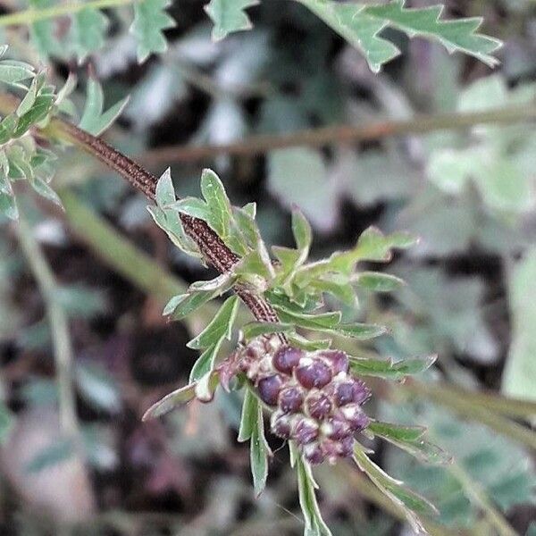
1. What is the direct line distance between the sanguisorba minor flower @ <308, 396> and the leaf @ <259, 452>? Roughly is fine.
It comes to 11 millimeters.
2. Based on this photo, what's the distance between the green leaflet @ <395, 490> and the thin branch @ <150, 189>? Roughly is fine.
I'd say 48 millimeters.
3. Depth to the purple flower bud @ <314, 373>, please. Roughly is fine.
That's 157 millimeters.
